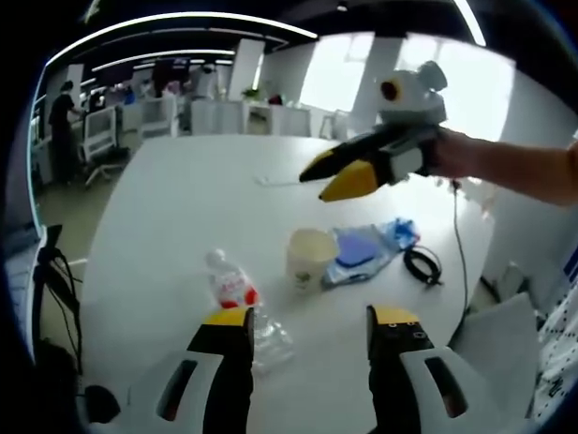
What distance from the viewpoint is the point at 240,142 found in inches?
34.43

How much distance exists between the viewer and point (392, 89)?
0.154 meters

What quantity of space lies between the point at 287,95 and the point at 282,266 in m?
5.149

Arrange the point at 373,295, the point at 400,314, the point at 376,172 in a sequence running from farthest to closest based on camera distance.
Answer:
the point at 373,295 > the point at 376,172 > the point at 400,314

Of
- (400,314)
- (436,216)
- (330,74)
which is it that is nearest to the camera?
(400,314)

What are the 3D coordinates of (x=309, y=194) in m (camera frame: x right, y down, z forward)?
(0.059, -0.064, 0.563)

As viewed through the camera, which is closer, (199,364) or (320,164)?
(199,364)

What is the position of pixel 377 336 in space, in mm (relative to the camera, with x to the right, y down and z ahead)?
(40, 54, 72)

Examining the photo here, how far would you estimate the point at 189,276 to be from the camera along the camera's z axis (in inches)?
10.76

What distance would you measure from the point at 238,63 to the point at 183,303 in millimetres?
5844

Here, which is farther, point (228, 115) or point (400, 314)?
point (228, 115)

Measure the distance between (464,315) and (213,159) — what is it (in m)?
0.865

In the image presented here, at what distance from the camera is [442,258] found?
433 millimetres

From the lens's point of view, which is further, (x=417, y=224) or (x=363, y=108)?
(x=363, y=108)

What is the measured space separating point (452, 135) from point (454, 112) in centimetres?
254.9

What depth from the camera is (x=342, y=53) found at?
275.9 cm

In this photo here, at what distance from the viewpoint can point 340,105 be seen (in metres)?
3.143

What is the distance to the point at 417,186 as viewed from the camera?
94.6cm

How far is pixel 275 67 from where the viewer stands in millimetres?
4566

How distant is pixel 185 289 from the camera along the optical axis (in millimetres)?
254

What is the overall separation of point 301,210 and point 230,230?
0.604ft

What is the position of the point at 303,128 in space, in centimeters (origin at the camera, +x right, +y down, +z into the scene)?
(12.0, -82.0, 172.2)

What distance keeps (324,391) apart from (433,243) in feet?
1.733
